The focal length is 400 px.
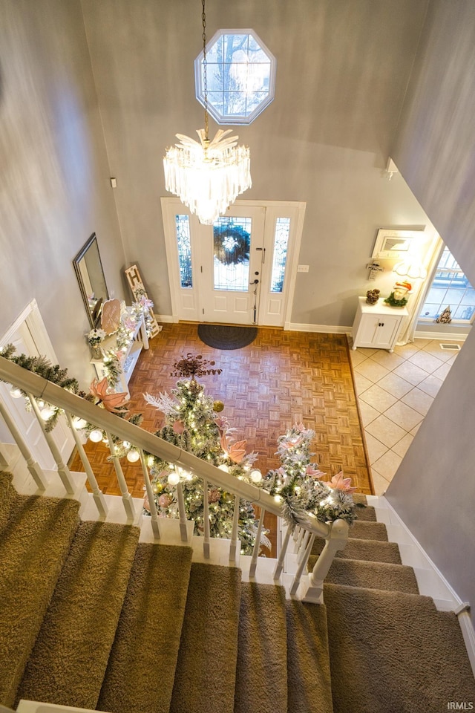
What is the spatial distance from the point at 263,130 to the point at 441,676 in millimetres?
5323

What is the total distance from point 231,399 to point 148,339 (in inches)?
74.7

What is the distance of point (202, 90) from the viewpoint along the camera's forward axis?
4.71 metres

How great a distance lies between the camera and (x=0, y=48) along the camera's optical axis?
2.99 metres

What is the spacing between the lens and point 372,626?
235 cm

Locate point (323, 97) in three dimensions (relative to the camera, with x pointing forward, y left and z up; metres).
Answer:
(4.58, -0.99, 2.98)

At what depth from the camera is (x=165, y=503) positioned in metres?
2.98

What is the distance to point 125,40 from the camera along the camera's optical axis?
4406mm

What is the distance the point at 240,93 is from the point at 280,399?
3822 mm

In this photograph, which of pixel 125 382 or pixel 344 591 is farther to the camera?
pixel 125 382

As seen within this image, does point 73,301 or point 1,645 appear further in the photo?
point 73,301

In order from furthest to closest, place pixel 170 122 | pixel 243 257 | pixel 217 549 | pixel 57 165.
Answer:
1. pixel 243 257
2. pixel 170 122
3. pixel 57 165
4. pixel 217 549

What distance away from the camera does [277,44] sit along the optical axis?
4.30 meters

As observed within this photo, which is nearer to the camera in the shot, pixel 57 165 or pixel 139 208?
pixel 57 165

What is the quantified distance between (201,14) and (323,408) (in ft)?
15.4

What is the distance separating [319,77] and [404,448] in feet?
14.4

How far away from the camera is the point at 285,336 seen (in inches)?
259

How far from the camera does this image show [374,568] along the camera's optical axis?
9.65 feet

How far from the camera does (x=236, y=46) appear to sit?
4.44 metres

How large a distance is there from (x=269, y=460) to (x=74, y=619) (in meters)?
3.14

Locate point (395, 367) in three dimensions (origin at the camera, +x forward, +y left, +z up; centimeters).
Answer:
(600, -237, -16)

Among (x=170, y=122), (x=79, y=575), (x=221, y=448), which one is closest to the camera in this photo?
(x=79, y=575)

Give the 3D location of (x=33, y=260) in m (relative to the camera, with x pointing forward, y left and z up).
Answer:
(3.52, 1.81, 0.85)
